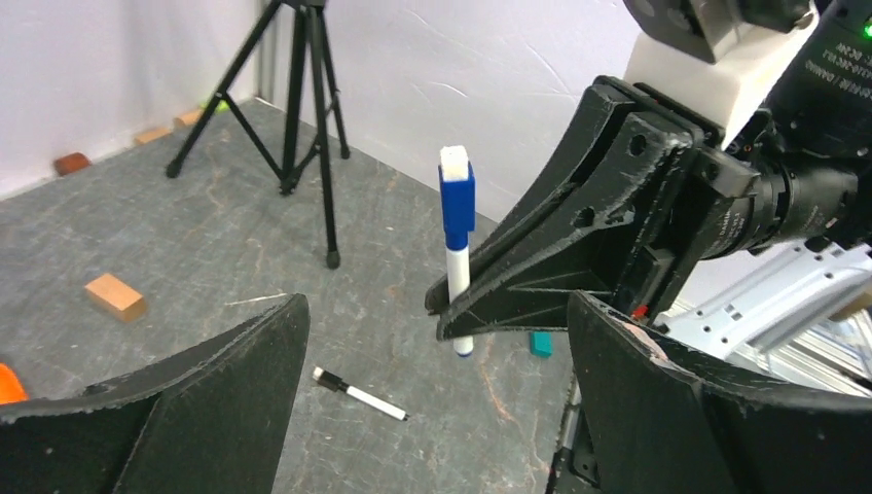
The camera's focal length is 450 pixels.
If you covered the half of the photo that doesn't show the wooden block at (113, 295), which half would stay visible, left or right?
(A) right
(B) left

B

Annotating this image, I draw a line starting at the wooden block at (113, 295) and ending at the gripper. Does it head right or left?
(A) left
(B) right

B

